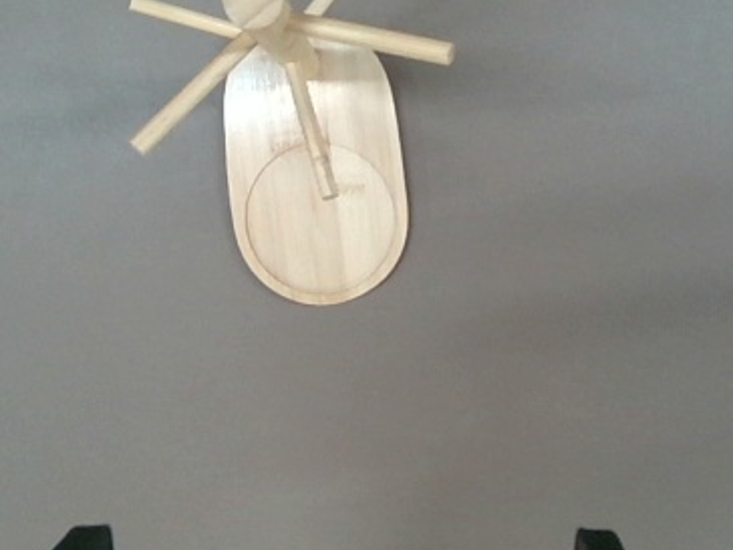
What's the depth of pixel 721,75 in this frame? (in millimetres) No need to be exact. about 611 millimeters
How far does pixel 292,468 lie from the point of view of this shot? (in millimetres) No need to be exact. about 665 millimeters
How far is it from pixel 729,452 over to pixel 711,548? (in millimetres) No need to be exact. about 92 millimeters
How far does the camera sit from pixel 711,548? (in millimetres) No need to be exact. about 680 millimeters
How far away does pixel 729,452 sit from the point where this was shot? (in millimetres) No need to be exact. about 664 millimeters
